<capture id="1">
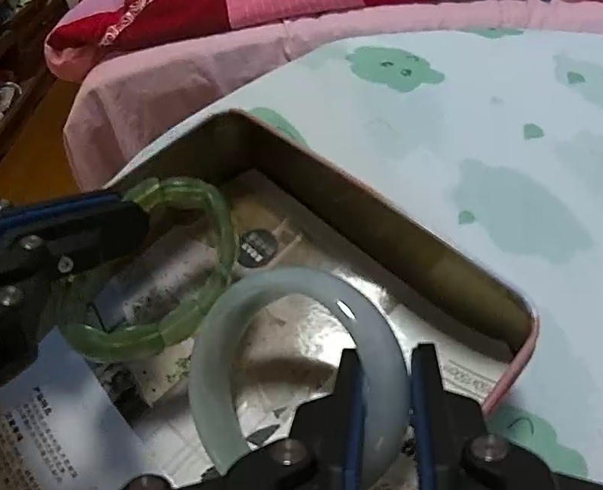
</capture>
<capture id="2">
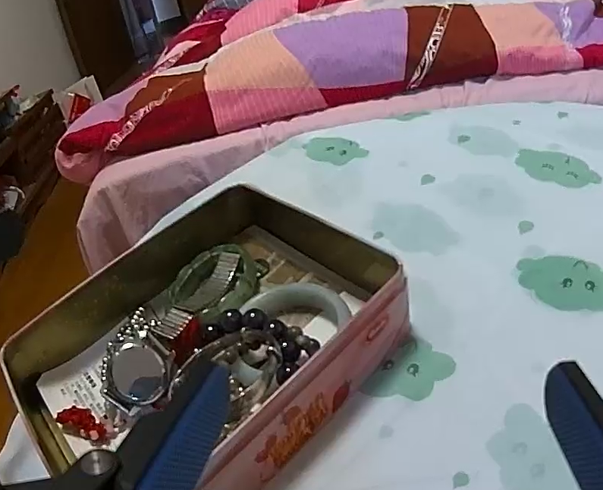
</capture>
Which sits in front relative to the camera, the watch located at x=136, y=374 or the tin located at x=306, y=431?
tin
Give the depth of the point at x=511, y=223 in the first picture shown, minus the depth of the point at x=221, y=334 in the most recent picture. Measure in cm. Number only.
-6
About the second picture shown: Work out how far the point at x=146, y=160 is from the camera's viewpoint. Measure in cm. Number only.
86
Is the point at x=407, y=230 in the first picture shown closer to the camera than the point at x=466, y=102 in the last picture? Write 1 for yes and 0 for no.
1
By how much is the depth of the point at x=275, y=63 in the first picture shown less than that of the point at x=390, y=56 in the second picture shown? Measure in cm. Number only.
13
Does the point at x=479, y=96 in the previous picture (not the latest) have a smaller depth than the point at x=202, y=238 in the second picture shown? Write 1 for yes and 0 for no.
1
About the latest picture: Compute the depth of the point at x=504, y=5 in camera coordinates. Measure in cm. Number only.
85
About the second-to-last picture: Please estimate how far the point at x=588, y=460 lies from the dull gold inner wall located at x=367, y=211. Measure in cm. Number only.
12
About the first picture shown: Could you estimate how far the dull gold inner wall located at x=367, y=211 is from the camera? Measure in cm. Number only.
16
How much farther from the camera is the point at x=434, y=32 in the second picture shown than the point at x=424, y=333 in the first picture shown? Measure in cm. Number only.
64
